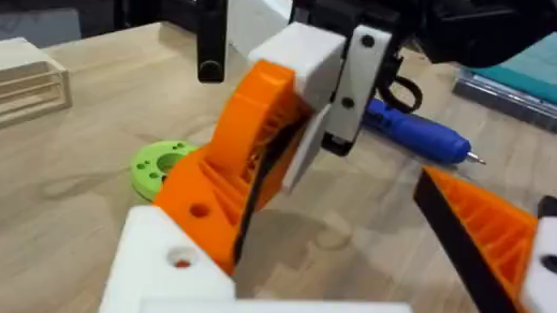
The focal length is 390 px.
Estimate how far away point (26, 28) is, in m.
1.399
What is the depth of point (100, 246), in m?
0.340
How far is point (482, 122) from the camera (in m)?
0.658
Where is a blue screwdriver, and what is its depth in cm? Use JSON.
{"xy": [424, 136], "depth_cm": 51.8}
